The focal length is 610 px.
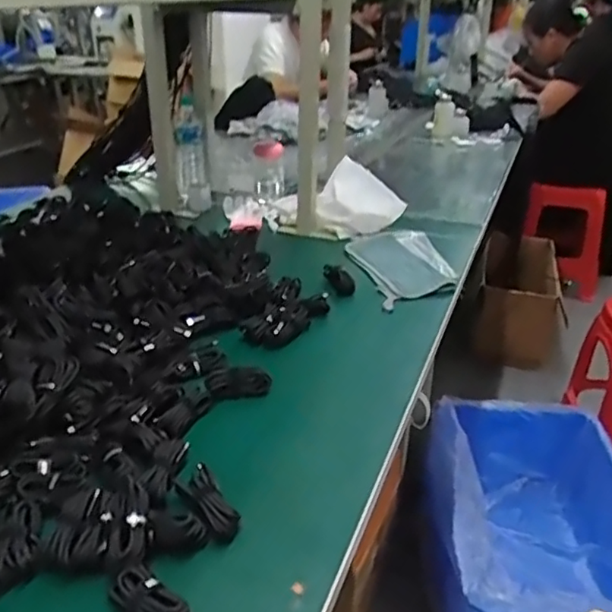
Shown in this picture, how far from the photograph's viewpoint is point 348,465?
658mm

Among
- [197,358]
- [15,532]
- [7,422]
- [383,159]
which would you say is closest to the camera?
[15,532]

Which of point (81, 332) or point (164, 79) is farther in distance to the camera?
point (164, 79)

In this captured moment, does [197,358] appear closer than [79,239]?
Yes

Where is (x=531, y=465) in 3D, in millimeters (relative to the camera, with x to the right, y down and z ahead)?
(601, 425, 1615)

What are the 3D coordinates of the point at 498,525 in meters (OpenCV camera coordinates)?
(0.484, 0.551, 1.521)

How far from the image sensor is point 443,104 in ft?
7.643

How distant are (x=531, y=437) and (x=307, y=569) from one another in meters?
1.205

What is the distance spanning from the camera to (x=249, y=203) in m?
1.381

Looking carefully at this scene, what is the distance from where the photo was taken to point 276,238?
1.230 meters

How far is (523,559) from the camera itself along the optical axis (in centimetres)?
142.1

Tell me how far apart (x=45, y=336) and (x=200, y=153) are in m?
0.810

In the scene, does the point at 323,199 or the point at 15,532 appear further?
the point at 323,199

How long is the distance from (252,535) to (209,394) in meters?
0.199

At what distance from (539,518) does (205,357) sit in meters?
1.136

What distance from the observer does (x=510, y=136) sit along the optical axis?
2.567m

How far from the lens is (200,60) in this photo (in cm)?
137.5

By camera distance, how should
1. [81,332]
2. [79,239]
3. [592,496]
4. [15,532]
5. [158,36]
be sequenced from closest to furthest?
[15,532]
[81,332]
[79,239]
[158,36]
[592,496]

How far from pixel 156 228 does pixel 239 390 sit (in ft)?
1.581

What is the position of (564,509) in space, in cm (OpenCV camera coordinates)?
(65.8, 51.9, 154.1)

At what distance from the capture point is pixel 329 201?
1.229 metres

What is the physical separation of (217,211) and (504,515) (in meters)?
1.054

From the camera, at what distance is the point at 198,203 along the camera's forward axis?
4.572 feet
